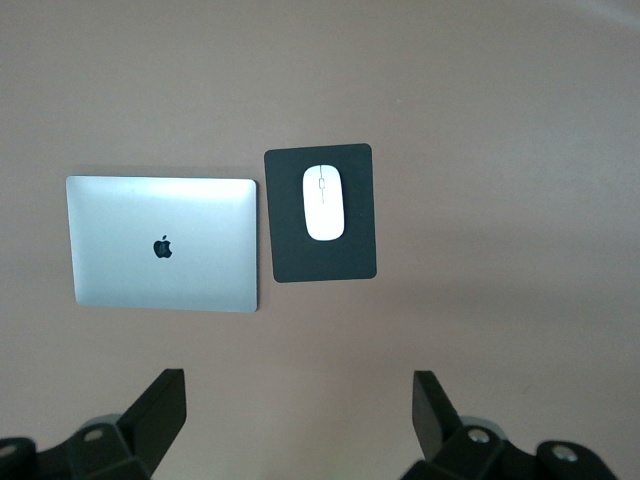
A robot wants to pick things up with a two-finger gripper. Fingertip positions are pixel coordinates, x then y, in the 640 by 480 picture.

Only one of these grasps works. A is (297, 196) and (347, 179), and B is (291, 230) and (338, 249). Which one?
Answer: A

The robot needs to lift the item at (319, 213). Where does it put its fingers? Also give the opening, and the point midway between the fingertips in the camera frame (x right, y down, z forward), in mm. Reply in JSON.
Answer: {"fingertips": [[298, 204], [348, 200]], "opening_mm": 76, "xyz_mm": [1, -63, 594]}

